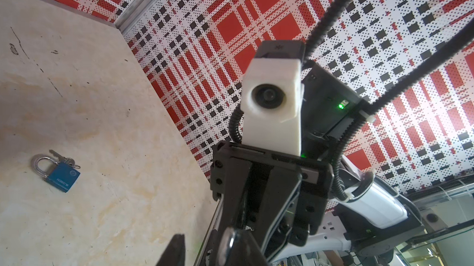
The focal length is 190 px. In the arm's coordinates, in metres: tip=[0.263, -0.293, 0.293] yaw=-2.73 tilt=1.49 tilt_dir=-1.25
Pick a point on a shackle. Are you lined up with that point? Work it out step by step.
Shackle: at (226, 260)
Spot straight below the gripper: (209, 245)
Offset right in the picture ≈ 0.002 m
Offset up in the picture ≈ -0.008 m
Picture right, in the arm's axes = (cos(yaw), sin(yaw)) = (cos(-2.73), sin(-2.73)) = (-0.916, -0.400)
Picture up, in the arm's axes = (-sin(yaw), cos(yaw)) = (0.400, -0.916)
Move = offset right × picture right + offset up × picture up = 0.002 × (-0.916, -0.400) + (-0.008) × (0.400, -0.916) = (-0.005, 0.007) m
New position = tip + move = (0.263, -0.293) + (-0.005, 0.007) = (0.258, -0.286) m
Length of the move = √((-0.005)² + 0.007²) = 0.009 m
Lined up (within 0.02 m)? 0.009 < 0.02, so yes
